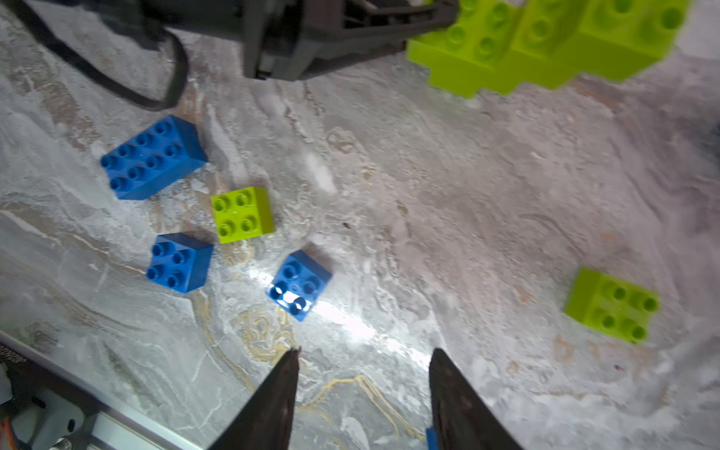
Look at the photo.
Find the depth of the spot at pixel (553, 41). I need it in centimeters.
Its depth is about 10.9 centimeters.
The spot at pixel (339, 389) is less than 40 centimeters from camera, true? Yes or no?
Yes.
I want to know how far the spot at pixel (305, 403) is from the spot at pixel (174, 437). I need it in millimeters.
About 118 millimeters.
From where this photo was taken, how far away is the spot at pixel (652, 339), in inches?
About 6.5 inches from the camera.
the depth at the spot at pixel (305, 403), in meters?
The camera is 0.193 meters from the spot at pixel (305, 403).
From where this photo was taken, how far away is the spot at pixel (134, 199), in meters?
Close to 0.193 meters.
